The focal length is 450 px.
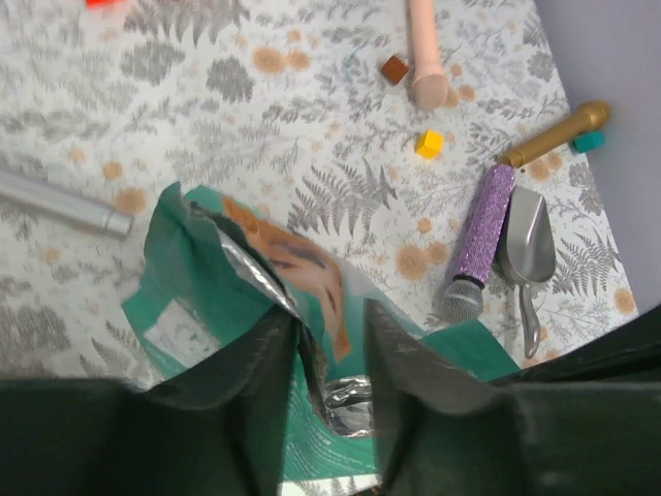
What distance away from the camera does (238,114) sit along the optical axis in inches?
21.20

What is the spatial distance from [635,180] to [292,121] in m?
0.547

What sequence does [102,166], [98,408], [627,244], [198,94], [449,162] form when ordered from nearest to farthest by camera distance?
[98,408] < [102,166] < [198,94] < [449,162] < [627,244]

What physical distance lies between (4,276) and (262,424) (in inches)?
17.73

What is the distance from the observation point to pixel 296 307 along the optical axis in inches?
5.51

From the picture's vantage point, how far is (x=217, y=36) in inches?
21.88

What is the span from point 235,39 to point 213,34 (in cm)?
2.8

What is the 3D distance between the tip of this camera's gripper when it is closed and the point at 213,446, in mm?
98

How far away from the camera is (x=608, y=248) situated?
0.684m

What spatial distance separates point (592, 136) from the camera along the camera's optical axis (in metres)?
0.706

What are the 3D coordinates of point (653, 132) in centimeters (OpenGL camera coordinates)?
(48.6, 17.3, -65.7)

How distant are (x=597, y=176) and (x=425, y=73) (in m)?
0.366

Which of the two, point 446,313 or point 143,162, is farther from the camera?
point 446,313

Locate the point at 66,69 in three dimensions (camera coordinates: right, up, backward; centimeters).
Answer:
(-28.9, 19.5, -48.6)

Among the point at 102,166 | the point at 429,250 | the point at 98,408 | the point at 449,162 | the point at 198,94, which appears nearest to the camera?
the point at 98,408

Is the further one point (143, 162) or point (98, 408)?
point (143, 162)

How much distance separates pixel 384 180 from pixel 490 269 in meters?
0.176

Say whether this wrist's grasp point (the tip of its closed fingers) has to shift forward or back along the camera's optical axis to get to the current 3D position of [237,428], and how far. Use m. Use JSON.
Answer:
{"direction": "back", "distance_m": 0.089}

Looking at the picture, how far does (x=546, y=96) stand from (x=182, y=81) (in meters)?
0.571

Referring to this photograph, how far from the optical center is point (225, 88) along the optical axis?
54.2 centimetres

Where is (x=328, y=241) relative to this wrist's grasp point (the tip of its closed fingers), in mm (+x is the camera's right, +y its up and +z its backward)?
(-1, 28, -385)

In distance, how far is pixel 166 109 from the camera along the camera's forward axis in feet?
1.675

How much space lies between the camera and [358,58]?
619 millimetres

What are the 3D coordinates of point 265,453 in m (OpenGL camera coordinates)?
(-0.012, -0.038, -0.082)

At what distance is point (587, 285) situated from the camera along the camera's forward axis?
0.651 metres

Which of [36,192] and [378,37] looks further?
[378,37]

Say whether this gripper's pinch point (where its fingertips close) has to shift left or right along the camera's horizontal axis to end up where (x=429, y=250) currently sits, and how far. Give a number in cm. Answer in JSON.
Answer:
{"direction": "right", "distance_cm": 12.9}
